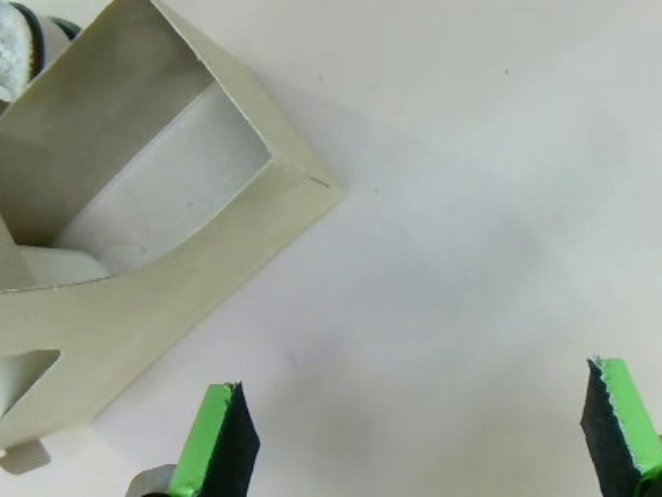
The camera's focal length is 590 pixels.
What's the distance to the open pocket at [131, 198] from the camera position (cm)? 28.3 cm
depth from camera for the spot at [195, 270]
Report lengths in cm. 21.2 cm
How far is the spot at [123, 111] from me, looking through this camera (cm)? 24.1 cm
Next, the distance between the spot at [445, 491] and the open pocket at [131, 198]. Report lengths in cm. 20.0 cm
